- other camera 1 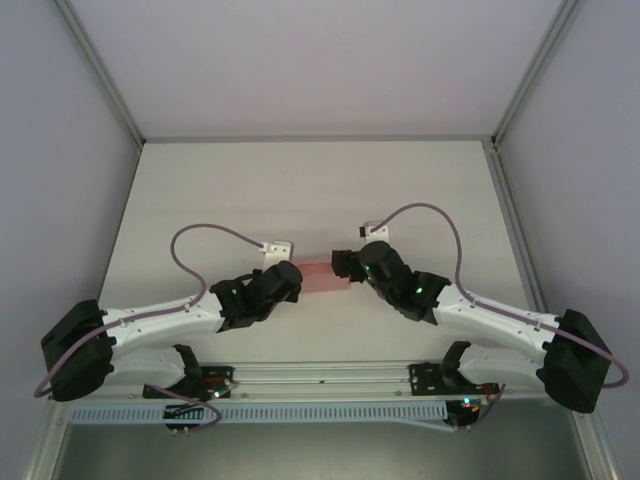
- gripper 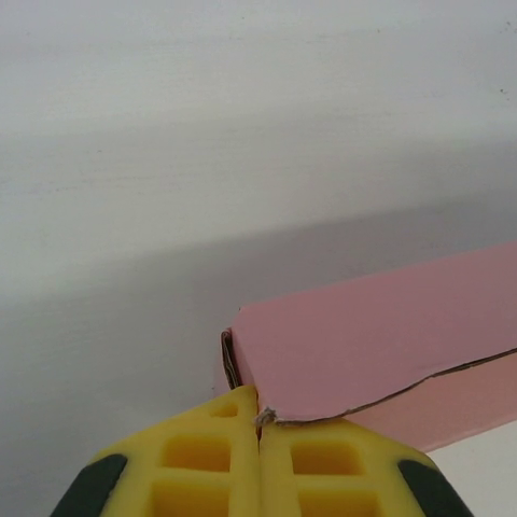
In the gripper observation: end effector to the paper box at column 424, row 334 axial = 1.5 centimetres
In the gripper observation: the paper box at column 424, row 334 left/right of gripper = Right
